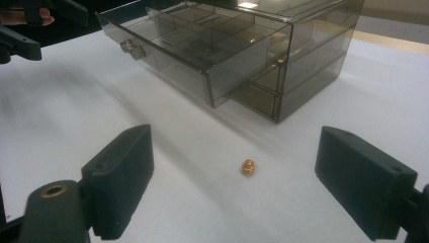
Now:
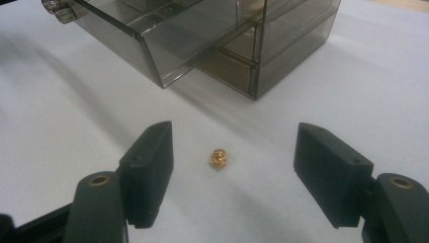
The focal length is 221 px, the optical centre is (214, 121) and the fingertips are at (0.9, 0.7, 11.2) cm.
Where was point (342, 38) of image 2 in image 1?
[352, 75]
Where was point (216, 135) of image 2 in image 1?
[244, 149]
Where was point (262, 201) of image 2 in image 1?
[285, 203]
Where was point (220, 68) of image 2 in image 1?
[248, 97]
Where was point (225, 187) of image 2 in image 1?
[253, 191]
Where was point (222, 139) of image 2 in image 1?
[249, 153]
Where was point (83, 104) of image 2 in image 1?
[134, 121]
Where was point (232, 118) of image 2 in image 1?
[258, 137]
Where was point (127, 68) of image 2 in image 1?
[169, 94]
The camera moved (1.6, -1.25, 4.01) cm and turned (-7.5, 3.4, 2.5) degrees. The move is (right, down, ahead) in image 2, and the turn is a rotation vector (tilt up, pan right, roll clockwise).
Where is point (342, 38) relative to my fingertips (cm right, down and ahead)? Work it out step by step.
Same point in image 1: (352, 75)
Lens distortion: small
With the camera's turn undone = (352, 75) rotated by (7.5, -3.4, -2.5) degrees = (336, 40)
Parallax in x = 336 - 342 = -6 px, too small to triangulate
Estimated depth: about 24.9 cm
Right of the camera: about 14.6 cm
Down from the camera: about -9.4 cm
From the fingertips = (right, down, depth) - fingertips = (14.6, -9.4, 24.9) - (0.9, 0.7, 11.2) = (13.7, -10.1, 13.7) cm
If I closed now, would that point be between the fingertips? no
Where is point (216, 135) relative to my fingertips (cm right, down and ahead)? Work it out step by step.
Same point in image 1: (244, 149)
Lens distortion: small
With the camera's turn undone = (244, 149) rotated by (7.5, -3.4, -2.5) degrees = (231, 119)
Parallax in y = 119 - 135 = -16 px
Pixels from centre = 119 - 121 = -2 px
Depth = (focal length * move down - pixels from centre * move ahead) / parallax = (221 * (-1.25) - (-2) * 4.01) / (-16) = (-276.25 - (-8.02)) / (-16) = -268.23 / (-16) = 16.8 cm
Right of the camera = (x - centre x) * depth / focal length = (216 - 214) * 16.8 / 221 = 0.2 cm
Down from the camera = (y - centre y) * depth / focal length = (135 - 121) * 16.8 / 221 = 1.1 cm
From the fingertips = (right, down, depth) - fingertips = (0.2, 1.1, 16.8) - (0.9, 0.7, 11.2) = (-0.7, 0.4, 5.6) cm
If I closed now, would that point be between the fingertips? no
